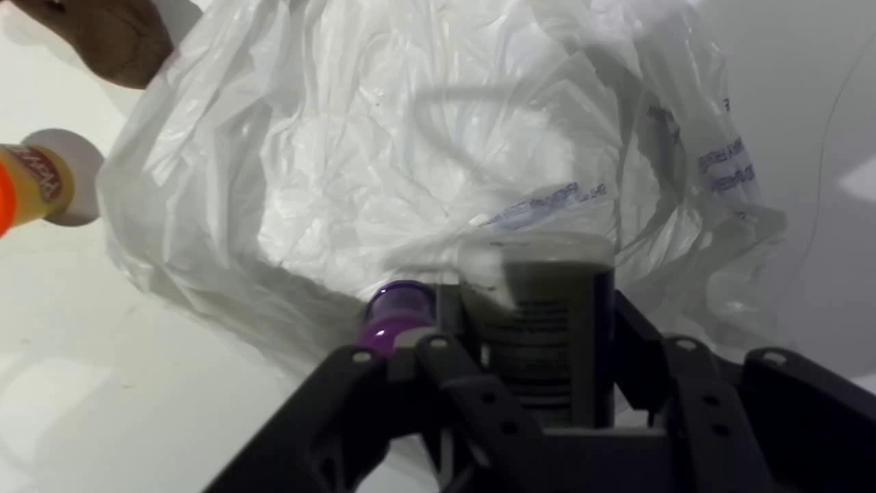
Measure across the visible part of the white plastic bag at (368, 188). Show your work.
True size ≈ 28.3 cm
Endpoints: (100, 188), (757, 188)
Size in pixels = 757 − 100 = 657 px
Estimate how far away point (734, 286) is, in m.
0.21
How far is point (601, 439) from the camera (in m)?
0.09
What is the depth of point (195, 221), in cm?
23.8
